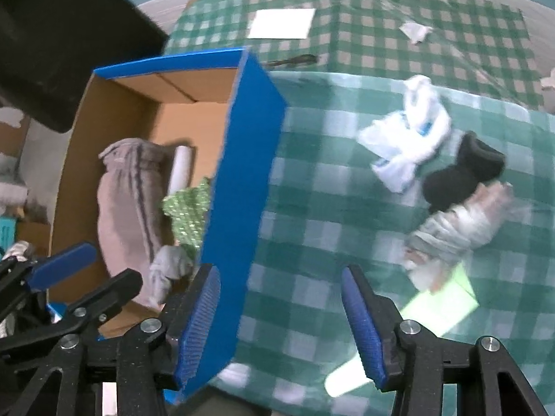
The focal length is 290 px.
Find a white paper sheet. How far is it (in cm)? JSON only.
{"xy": [289, 23], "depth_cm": 71.2}
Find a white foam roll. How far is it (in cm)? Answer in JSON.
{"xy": [183, 153], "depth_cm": 32.5}
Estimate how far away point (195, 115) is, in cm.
34.5
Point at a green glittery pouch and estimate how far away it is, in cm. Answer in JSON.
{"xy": [188, 206], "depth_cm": 30.8}
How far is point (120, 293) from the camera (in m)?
0.136
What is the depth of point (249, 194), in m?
0.255
